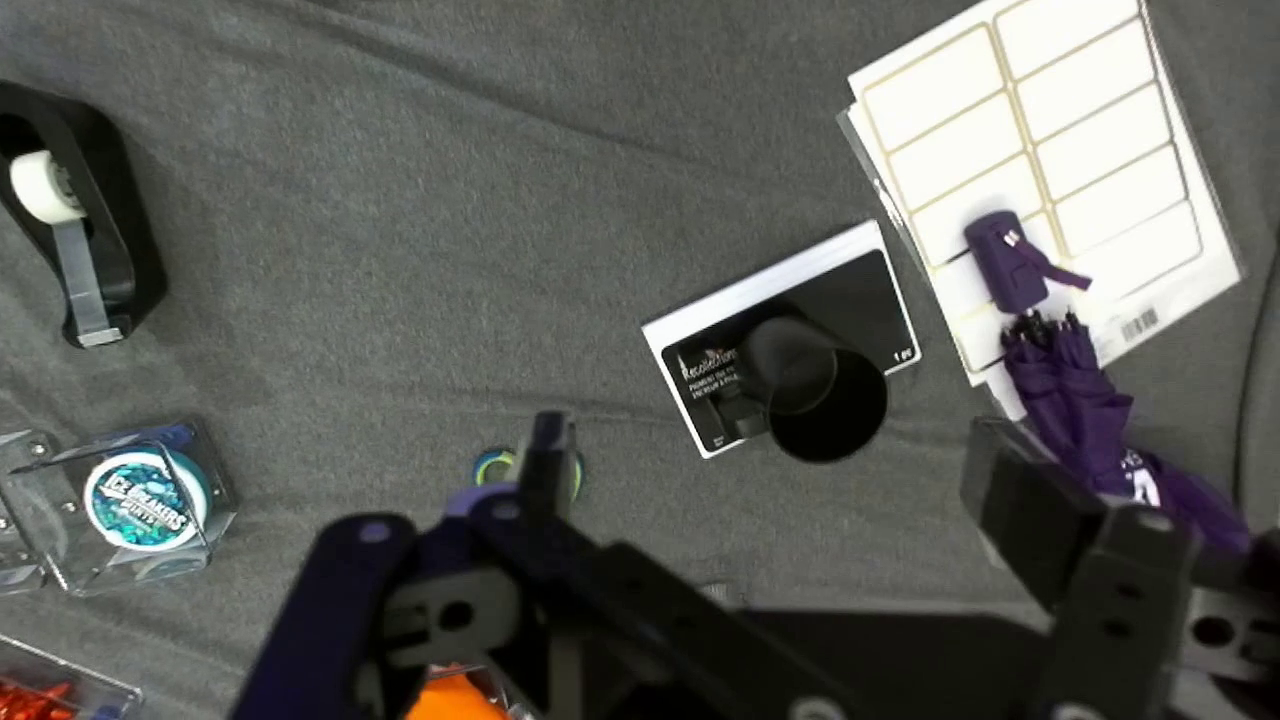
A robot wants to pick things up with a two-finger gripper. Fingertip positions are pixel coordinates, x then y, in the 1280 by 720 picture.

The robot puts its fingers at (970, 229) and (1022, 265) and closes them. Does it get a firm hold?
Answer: No

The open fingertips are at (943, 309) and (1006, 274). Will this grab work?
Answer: No

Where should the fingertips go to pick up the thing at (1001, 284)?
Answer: [[966, 276], [1037, 236]]

